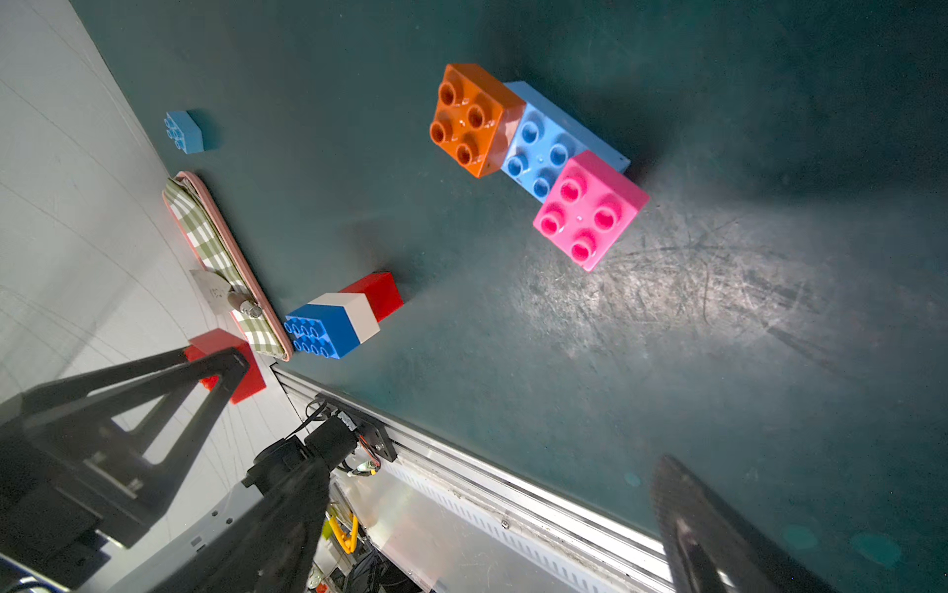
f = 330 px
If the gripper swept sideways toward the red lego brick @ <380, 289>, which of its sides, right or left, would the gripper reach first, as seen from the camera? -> right
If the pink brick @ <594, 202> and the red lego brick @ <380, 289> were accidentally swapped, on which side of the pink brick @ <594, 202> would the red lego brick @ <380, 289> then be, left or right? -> right
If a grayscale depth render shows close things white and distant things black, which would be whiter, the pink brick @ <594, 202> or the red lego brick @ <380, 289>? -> the pink brick
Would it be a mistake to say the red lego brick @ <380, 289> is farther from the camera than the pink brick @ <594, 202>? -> no
